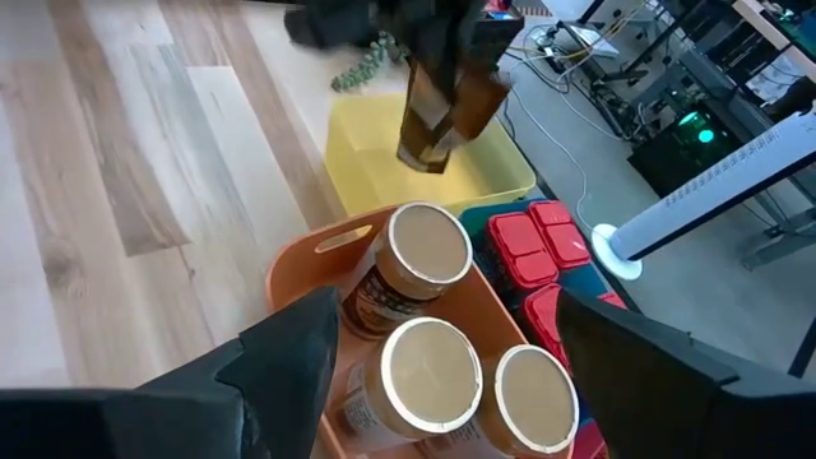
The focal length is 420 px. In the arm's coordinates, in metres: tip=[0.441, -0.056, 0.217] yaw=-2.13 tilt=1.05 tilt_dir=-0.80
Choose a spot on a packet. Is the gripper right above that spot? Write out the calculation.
Packet: at (445, 109)
Going straight down, the gripper lands at: (301, 442)
Offset right in the image ≈ 0.052 m
Offset up in the image ≈ 0.217 m
Image right, in the arm's axes = (cos(yaw), sin(yaw)) = (cos(-2.13), sin(-2.13)) = (-0.531, -0.848)
Image up, in the arm's axes = (-sin(yaw), cos(yaw)) = (0.848, -0.531)
Move = offset right * image right + offset up * image up = 0.052 * (-0.531, -0.848) + 0.217 * (0.848, -0.531) = (0.156, -0.159) m
New position = tip + move = (0.441, -0.056) + (0.156, -0.159) = (0.597, -0.215) m
Length of the move = sqrt(0.156^2 + (-0.159)^2) = 0.223 m
Lined up (within 0.02 m)? 0.223 >= 0.02, so no
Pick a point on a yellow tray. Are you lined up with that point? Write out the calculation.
Yellow tray: at (421, 185)
Going straight down, the gripper lands at: (301, 442)
Offset right in the image ≈ 0.085 m
Offset up in the image ≈ 0.254 m
Image right, in the arm's axes = (cos(yaw), sin(yaw)) = (cos(-2.13), sin(-2.13)) = (-0.531, -0.848)
Image up, in the arm's axes = (-sin(yaw), cos(yaw)) = (0.848, -0.531)
Move = offset right * image right + offset up * image up = 0.085 * (-0.531, -0.848) + 0.254 * (0.848, -0.531) = (0.170, -0.207) m
New position = tip + move = (0.441, -0.056) + (0.170, -0.207) = (0.611, -0.263) m
Length of the move = sqrt(0.170^2 + (-0.207)^2) = 0.268 m
Lined up (within 0.02 m)? 0.268 >= 0.02, so no
